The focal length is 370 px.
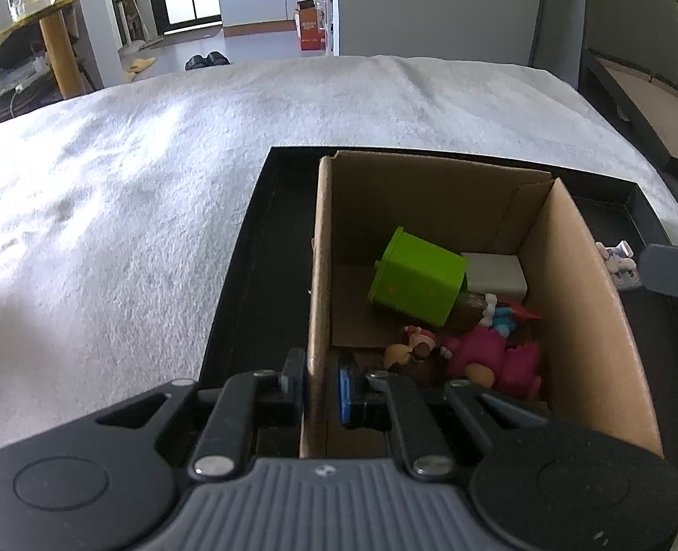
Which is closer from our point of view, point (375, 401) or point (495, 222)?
point (375, 401)

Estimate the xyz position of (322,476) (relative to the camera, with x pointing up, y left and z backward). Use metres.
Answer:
(-0.034, 0.002, -0.056)

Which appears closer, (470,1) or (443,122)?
(443,122)

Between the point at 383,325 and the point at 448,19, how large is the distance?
4.788 ft

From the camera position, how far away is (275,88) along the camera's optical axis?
1.603 feet

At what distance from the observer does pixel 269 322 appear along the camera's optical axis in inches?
8.90

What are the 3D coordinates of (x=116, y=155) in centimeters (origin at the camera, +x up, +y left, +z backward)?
(14.9, 27.7, -38.8)

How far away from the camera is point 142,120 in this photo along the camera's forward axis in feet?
1.47

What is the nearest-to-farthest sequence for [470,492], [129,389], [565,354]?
[470,492], [565,354], [129,389]

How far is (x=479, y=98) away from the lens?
0.46 metres

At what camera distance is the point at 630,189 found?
11.64 inches

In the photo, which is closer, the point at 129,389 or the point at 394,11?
the point at 129,389

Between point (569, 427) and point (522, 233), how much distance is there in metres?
0.18

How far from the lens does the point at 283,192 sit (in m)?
0.30

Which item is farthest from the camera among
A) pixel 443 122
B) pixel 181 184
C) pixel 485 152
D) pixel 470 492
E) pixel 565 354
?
pixel 443 122

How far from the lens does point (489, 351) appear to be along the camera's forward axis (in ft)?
0.61

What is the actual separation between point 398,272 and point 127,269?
206 millimetres

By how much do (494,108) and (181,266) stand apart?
44.1 centimetres

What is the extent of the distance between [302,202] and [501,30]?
58.14 inches

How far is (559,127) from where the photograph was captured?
416 mm

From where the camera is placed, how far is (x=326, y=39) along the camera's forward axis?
58.51 inches

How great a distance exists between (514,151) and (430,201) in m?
0.25

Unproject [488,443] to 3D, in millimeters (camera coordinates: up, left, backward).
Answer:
(-33, -30, -65)
